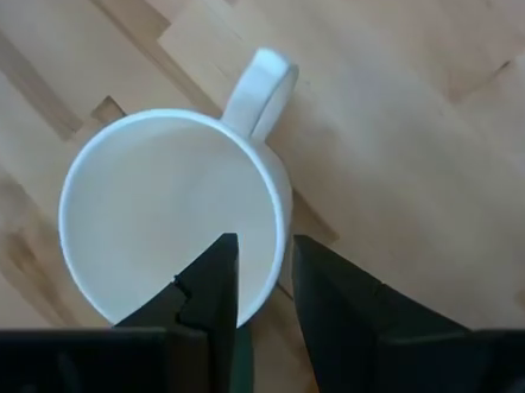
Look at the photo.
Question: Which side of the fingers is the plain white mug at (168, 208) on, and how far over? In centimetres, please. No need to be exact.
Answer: Looks like 4 centimetres left.

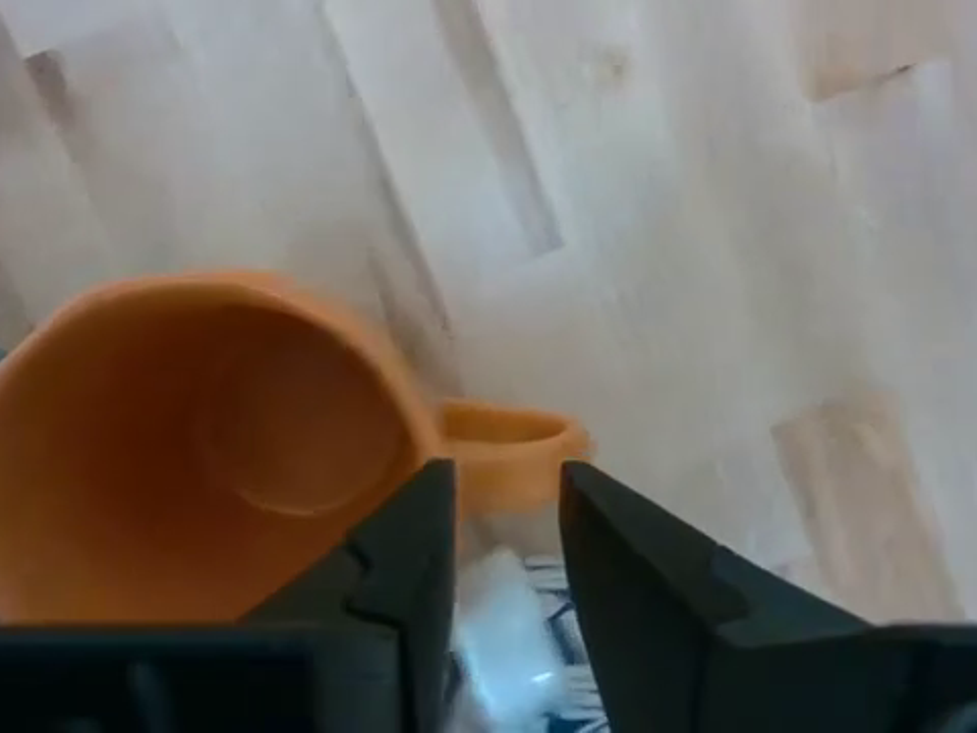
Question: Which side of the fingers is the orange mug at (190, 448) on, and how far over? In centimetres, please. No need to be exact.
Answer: Looks like 9 centimetres left.

